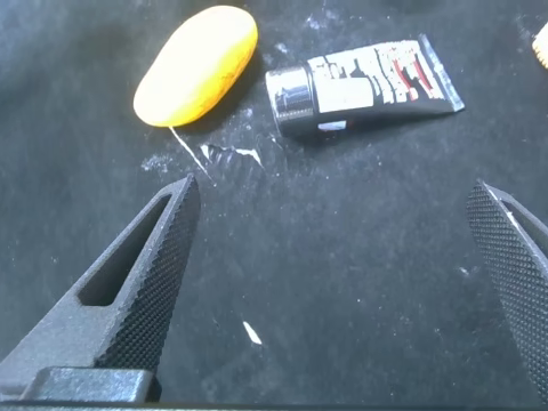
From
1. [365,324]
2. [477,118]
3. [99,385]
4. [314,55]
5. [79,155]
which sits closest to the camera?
[99,385]

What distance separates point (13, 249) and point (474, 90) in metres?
0.40

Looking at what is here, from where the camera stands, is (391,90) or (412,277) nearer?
(412,277)

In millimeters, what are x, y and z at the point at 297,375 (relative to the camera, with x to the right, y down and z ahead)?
(14, 102, 222)

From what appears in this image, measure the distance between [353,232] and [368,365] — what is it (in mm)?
82

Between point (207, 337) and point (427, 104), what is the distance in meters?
0.22

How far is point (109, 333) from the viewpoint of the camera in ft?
0.26

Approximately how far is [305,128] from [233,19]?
4.59 inches

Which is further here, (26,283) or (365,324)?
(26,283)

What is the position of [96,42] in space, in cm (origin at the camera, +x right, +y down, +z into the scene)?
(-18.9, -17.4, 41.4)

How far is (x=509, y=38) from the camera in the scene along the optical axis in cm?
25.5

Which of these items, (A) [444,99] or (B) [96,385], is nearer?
(B) [96,385]

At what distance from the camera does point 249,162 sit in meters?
0.29

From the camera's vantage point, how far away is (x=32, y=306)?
0.31 meters

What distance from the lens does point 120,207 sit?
0.32 metres

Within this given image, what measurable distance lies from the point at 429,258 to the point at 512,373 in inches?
2.90

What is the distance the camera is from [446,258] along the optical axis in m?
0.22

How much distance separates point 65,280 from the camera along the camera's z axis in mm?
308

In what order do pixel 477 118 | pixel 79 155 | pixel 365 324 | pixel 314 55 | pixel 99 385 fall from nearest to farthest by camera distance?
1. pixel 99 385
2. pixel 365 324
3. pixel 477 118
4. pixel 314 55
5. pixel 79 155

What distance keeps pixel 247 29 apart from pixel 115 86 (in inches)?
6.08

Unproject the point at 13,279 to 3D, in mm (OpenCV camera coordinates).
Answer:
(-219, 62, 329)

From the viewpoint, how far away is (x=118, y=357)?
0.08 metres

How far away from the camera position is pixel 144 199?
30.9 cm
